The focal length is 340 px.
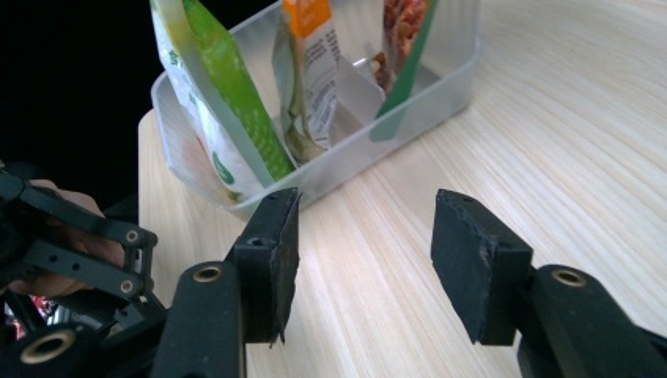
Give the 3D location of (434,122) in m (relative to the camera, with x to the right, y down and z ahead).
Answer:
(0.083, -0.054, 0.278)

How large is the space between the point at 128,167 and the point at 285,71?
100.8cm

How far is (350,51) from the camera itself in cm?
34.8

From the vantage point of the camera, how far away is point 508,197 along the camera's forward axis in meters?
0.231

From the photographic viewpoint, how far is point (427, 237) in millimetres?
234

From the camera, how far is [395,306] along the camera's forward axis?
0.707ft

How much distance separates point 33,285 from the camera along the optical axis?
0.163m

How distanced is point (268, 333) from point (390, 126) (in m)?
0.202

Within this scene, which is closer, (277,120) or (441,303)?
(441,303)

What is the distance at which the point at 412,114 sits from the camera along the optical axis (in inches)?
9.93

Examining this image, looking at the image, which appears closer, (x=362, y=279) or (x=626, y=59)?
(x=362, y=279)

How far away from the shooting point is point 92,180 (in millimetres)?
1043

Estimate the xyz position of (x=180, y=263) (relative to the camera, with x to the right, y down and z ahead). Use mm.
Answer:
(-130, 64, 290)

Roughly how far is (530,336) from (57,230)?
0.196 meters

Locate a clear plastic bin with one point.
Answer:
[394, 134]

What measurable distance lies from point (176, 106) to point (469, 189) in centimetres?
24.9

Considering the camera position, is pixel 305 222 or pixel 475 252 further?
pixel 305 222

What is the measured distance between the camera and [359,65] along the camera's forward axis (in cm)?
35.6
